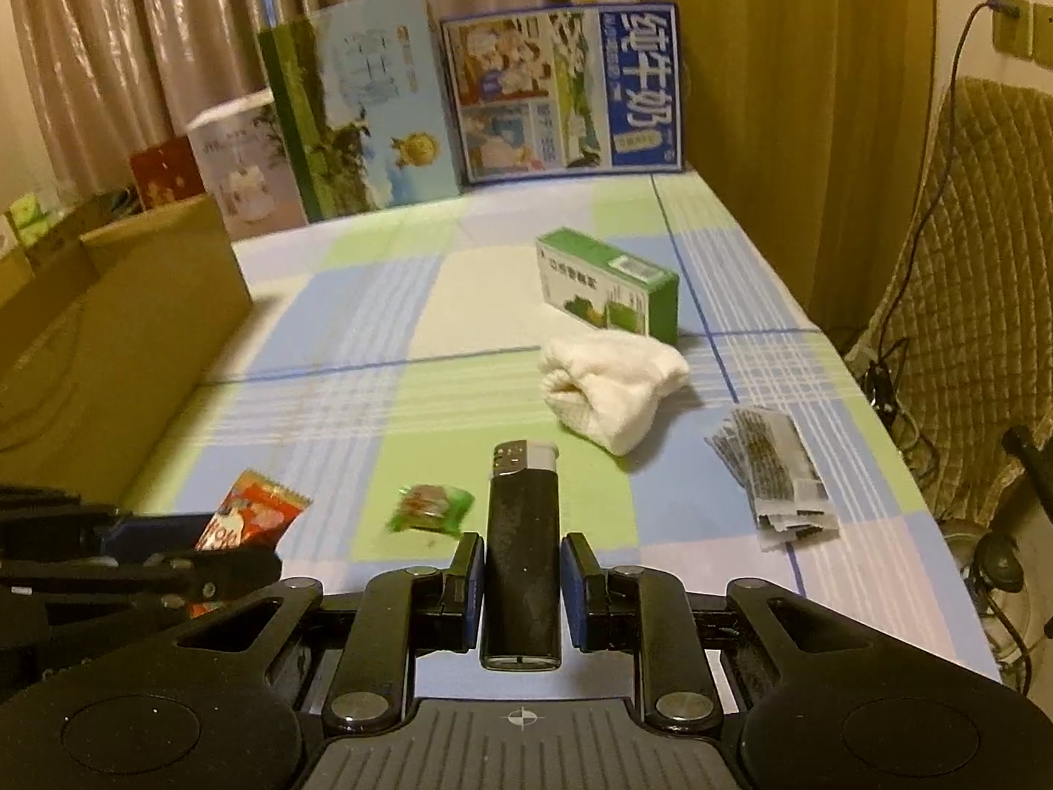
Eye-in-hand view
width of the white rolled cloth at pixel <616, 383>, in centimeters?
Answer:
7.4 cm
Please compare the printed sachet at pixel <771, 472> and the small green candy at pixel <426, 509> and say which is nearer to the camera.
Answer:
the printed sachet
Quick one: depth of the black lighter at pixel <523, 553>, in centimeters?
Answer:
14.4 cm
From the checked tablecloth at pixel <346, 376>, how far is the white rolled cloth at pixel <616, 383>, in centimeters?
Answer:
21.5 cm
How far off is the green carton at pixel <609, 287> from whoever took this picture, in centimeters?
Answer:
36.6 cm
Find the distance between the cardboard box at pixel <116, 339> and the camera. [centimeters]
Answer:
32.0 cm
